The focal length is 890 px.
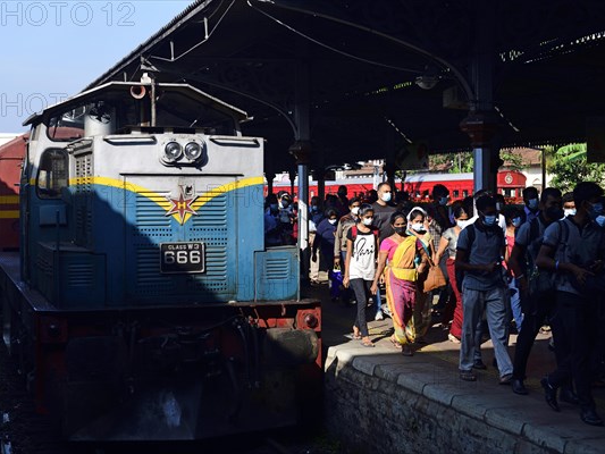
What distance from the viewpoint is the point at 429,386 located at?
24.9ft

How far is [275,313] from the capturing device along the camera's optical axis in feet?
29.2

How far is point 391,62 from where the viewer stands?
15.1m

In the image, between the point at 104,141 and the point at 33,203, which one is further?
the point at 33,203

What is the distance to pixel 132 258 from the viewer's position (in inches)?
344

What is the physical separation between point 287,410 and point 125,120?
340 cm

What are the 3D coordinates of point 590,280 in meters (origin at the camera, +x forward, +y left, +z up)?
(6.66, -2.16, -0.40)

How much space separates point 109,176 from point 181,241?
943mm

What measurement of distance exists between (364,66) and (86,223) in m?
9.28

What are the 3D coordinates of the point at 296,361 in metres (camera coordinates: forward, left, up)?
(8.53, 0.05, -1.28)

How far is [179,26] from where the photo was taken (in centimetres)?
1382

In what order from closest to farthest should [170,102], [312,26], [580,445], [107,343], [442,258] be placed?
[580,445] → [107,343] → [170,102] → [442,258] → [312,26]

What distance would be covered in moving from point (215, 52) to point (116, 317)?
8356mm

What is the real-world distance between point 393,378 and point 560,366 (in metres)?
1.83

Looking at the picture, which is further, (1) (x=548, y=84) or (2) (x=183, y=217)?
(1) (x=548, y=84)

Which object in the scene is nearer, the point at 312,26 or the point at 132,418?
the point at 132,418

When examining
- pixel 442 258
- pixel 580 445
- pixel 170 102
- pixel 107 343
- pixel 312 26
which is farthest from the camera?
pixel 312 26

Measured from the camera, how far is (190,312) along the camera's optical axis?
343 inches

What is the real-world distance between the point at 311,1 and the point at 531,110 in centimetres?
1045

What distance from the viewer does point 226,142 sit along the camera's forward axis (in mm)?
8881

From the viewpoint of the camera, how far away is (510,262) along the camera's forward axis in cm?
755

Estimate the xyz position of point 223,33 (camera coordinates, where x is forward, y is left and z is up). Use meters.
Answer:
(14.20, 1.26, 3.07)

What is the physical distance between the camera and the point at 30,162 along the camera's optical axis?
10.0 meters
